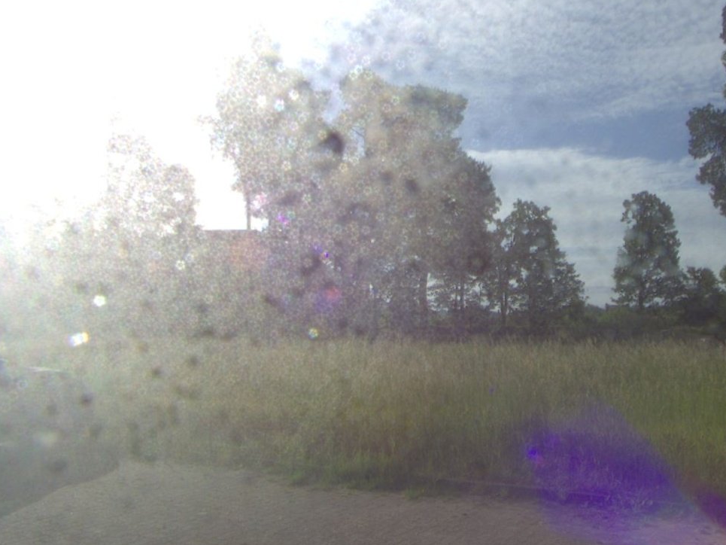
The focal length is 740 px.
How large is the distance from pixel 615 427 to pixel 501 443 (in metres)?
1.19

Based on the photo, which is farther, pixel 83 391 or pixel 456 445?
pixel 83 391

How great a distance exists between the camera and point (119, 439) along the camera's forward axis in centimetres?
993

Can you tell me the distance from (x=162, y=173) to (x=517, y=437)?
69.9 meters

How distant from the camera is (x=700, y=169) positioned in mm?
43511

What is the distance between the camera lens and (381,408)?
8547 mm

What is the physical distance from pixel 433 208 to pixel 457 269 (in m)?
5.65

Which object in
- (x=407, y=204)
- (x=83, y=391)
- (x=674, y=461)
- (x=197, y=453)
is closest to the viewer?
(x=674, y=461)

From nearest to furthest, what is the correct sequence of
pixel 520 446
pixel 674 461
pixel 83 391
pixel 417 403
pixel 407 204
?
pixel 674 461
pixel 520 446
pixel 417 403
pixel 83 391
pixel 407 204

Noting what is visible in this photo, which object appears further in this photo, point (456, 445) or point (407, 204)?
point (407, 204)

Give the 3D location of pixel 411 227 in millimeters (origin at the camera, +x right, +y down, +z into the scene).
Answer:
(3864, -3352, 58674)

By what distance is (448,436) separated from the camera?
806 cm

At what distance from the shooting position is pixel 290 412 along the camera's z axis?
1014cm

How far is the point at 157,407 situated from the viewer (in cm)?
1066

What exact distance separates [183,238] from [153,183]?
6.68m

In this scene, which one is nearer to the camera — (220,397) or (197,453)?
(197,453)

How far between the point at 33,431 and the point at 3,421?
1.46 ft

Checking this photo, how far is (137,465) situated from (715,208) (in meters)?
41.9

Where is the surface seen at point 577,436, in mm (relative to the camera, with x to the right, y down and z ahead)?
(2278, 1670, 7614)

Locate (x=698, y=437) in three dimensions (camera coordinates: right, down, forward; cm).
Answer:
(349, 165, 736)

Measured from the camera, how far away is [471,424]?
8.14 m

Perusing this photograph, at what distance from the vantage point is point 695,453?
269 inches

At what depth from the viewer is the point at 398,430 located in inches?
330
